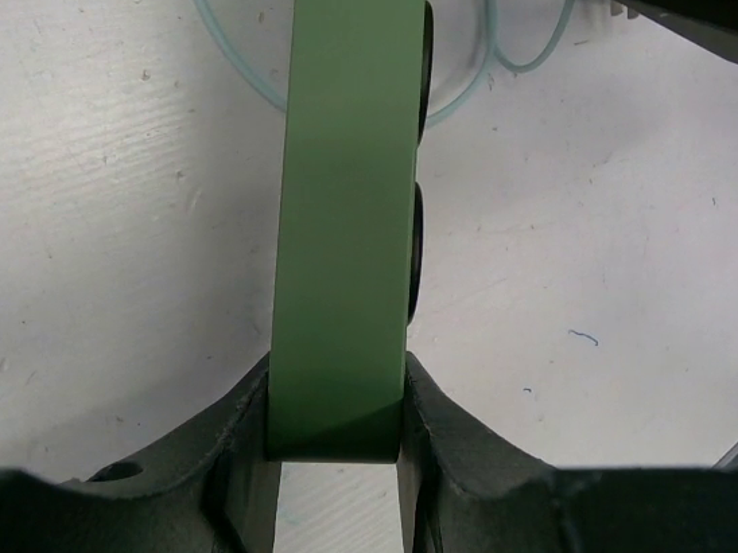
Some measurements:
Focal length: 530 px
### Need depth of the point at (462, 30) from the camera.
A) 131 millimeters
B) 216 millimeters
B

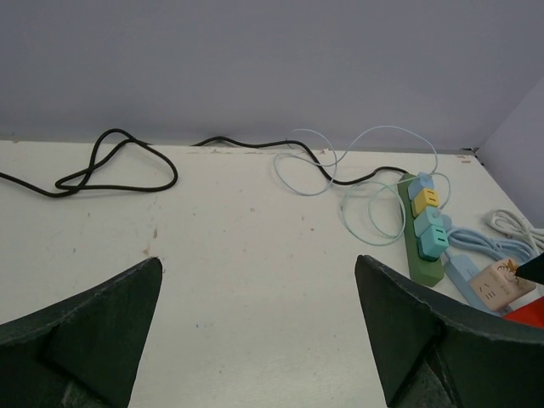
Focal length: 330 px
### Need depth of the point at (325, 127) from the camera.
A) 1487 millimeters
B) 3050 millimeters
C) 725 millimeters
C

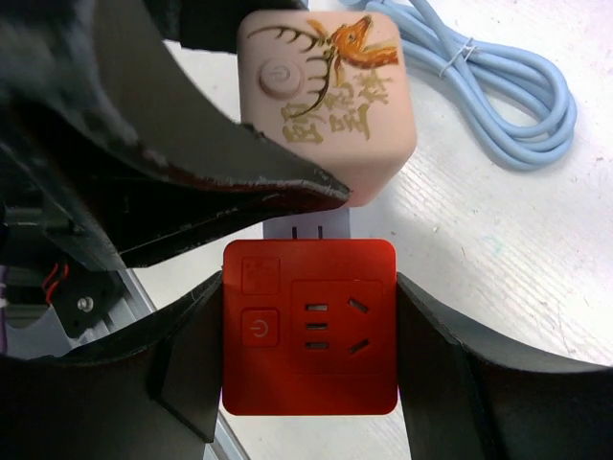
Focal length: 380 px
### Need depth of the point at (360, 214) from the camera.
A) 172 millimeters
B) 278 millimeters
B

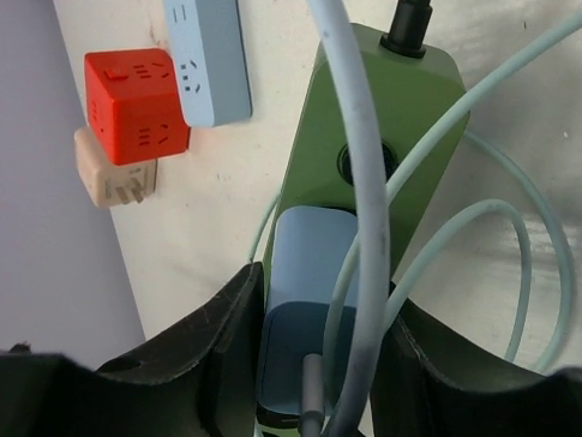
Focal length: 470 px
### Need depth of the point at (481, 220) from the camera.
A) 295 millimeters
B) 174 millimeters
B

